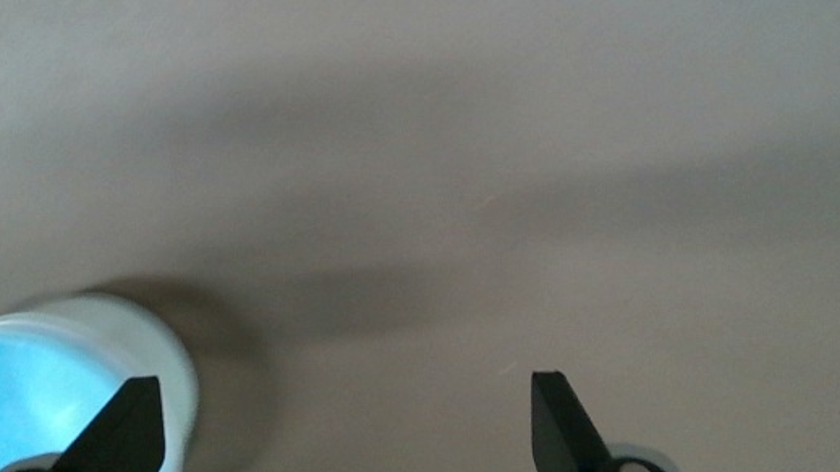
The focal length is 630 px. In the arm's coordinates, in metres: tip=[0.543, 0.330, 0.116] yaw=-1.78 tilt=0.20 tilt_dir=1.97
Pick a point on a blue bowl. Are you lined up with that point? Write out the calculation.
Blue bowl: pixel (13, 422)
Where the gripper would land: (407, 230)
Error right in the image ≈ -0.176 m
Error up in the image ≈ -0.085 m
Image right, in the arm's axes = (cos(yaw), sin(yaw)) = (cos(-1.78), sin(-1.78)) = (-0.208, -0.978)
Image up, in the arm's axes = (-sin(yaw), cos(yaw)) = (0.978, -0.208)
Move = error right × image right + error up × image up = -0.176 × (-0.208, -0.978) + (-0.085) × (0.978, -0.208) = (-0.047, 0.190) m
Goal = tip + move = (0.543, 0.330) + (-0.047, 0.190) = (0.496, 0.520) m
Distance to move = √((-0.047)² + 0.190²) = 0.196 m
Lined up (within 0.02 m)? 0.196 ≥ 0.02, so no
